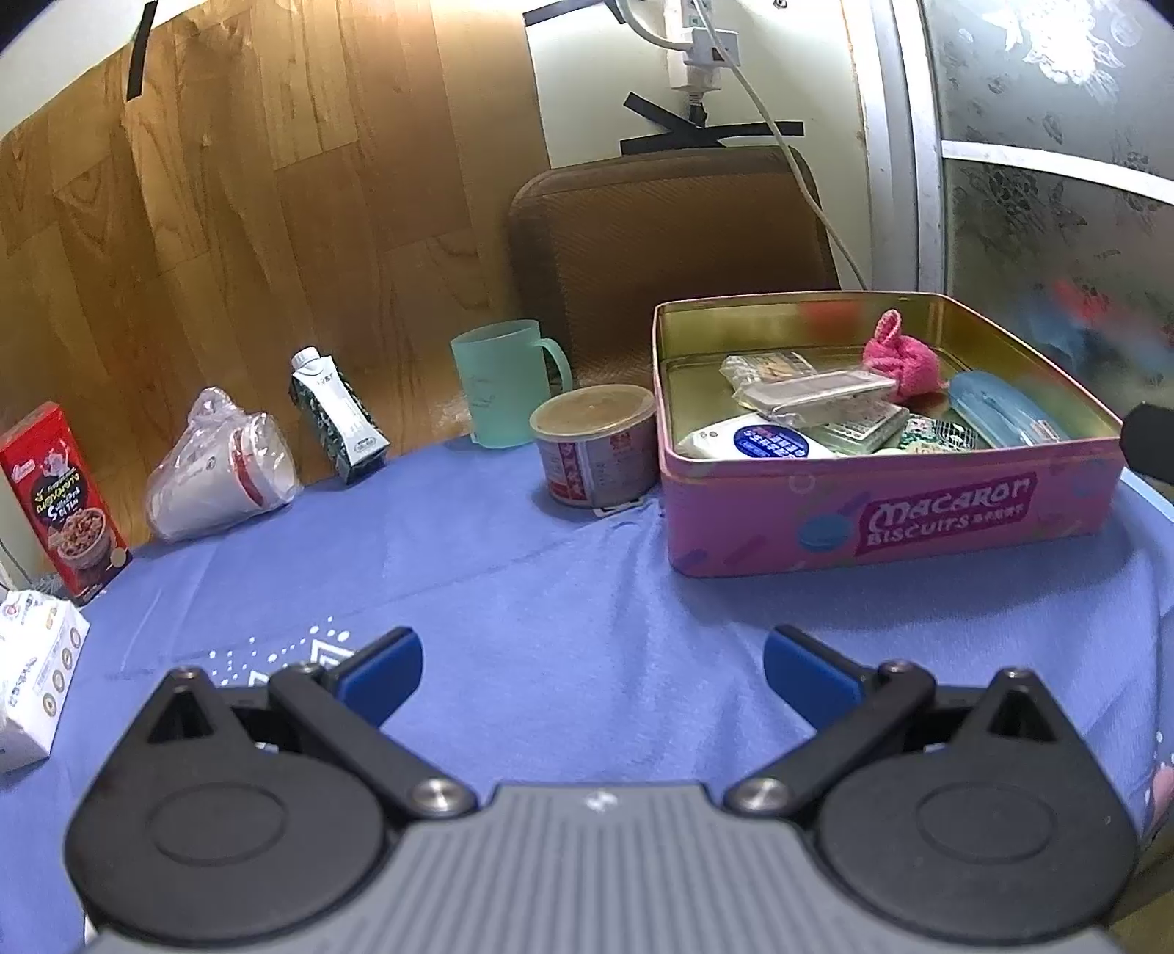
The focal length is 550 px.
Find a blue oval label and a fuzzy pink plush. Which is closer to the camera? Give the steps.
Blue oval label: pixel (760, 439), depth ≈ 34.4 cm
Fuzzy pink plush: pixel (894, 356), depth ≈ 37.9 cm
Compare the depths: 34.4 < 37.9
Closer: blue oval label
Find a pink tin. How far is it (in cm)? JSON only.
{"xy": [739, 518], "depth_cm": 25.1}
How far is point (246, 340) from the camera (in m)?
0.442
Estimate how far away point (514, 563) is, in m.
0.310
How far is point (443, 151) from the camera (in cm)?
41.8
